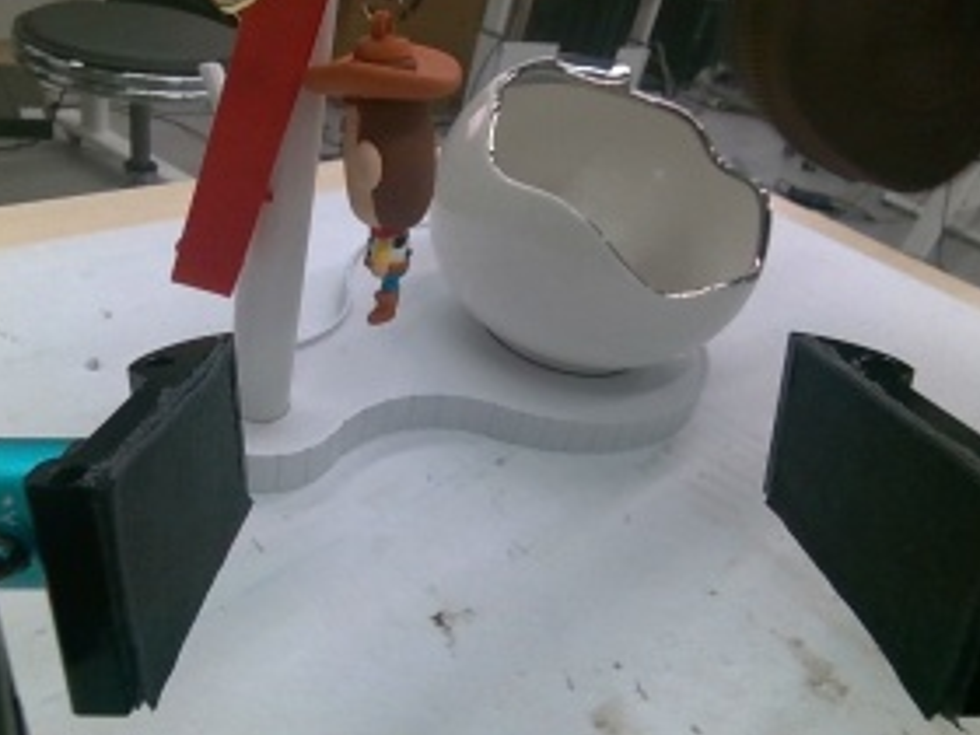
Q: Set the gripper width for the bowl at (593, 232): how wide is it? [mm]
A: 124 millimetres
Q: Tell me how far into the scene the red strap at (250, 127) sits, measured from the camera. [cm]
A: 18.0 centimetres
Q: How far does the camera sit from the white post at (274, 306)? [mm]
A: 225 millimetres
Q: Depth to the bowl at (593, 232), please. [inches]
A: 9.7 inches
